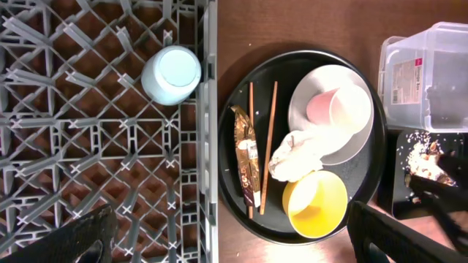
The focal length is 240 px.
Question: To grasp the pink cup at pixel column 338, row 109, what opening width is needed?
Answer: about 6.4 cm

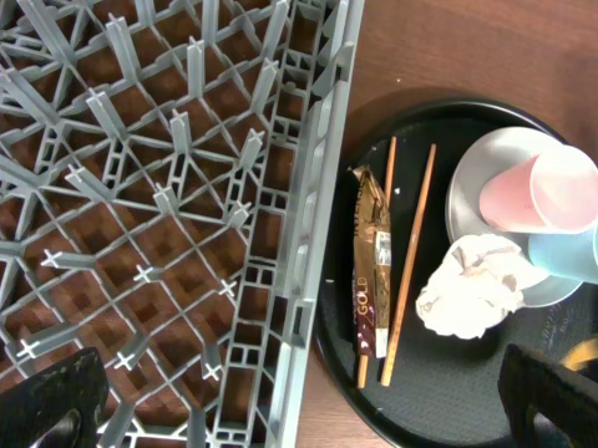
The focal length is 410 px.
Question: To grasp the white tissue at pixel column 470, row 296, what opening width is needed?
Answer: about 7.4 cm

